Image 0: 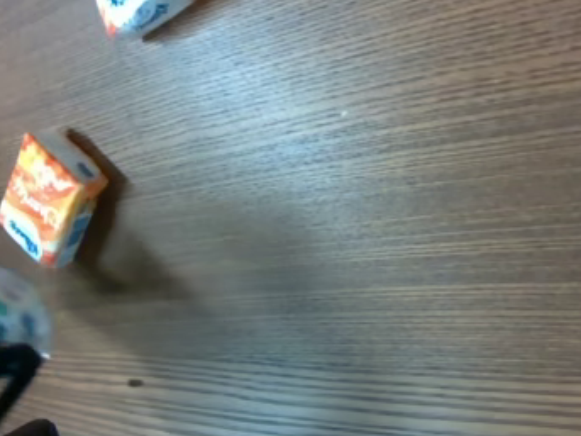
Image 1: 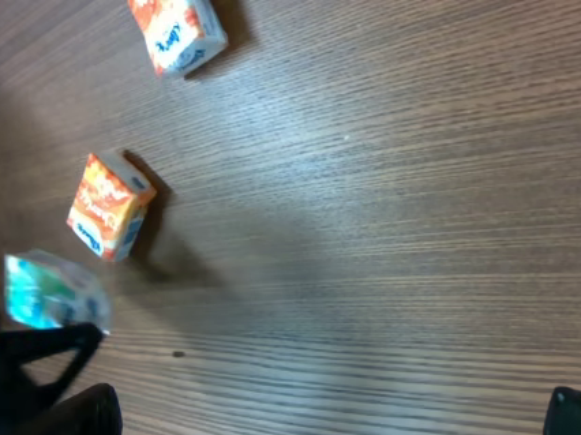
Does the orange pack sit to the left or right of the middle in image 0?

left

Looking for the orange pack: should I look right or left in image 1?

left

